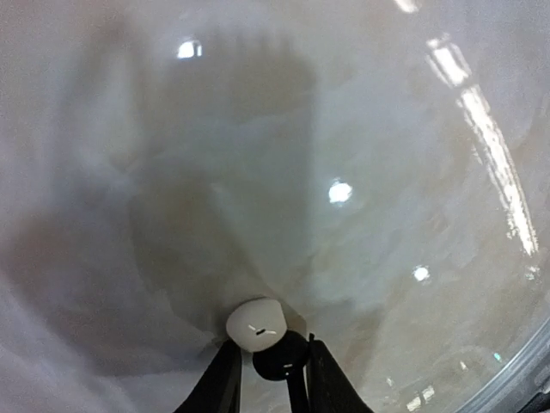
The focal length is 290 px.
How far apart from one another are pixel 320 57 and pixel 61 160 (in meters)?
0.070

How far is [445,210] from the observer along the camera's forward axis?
0.090 m

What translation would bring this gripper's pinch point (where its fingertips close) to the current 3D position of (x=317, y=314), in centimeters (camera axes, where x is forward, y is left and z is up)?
(0.2, -1.5, 1.4)

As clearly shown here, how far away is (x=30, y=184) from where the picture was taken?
61mm

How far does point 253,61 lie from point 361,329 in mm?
99

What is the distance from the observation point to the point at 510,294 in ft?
0.413

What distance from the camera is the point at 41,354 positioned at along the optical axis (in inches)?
3.22

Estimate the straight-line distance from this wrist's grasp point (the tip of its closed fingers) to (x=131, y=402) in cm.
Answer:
7.2

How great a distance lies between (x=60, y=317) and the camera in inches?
3.04

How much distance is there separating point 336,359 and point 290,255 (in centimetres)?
5.8

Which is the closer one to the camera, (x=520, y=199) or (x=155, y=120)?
(x=155, y=120)

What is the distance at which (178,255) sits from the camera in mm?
77

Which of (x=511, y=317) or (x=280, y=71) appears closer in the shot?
(x=280, y=71)

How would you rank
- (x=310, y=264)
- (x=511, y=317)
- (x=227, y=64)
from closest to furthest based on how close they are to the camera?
(x=227, y=64)
(x=310, y=264)
(x=511, y=317)

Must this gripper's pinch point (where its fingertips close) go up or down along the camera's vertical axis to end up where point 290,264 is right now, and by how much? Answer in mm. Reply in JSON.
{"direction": "up", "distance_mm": 34}

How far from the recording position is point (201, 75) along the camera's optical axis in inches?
2.43

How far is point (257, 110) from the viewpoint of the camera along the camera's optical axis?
6.7 cm

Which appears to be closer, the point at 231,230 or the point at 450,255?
the point at 231,230

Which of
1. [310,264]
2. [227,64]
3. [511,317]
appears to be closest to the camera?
[227,64]

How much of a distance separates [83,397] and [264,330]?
0.325ft

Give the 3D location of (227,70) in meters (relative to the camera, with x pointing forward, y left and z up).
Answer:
(0.062, 0.010, 0.031)

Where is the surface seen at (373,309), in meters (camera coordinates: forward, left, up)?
(0.100, -0.037, -0.040)

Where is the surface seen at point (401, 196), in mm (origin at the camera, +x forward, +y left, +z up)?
(84, -39, 2)

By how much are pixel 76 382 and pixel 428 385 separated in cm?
19.3

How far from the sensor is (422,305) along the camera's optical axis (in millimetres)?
106

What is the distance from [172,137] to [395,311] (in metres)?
0.100

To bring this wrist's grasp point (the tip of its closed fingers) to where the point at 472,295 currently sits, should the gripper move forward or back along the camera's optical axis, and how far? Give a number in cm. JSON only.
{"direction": "forward", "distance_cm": 2.1}
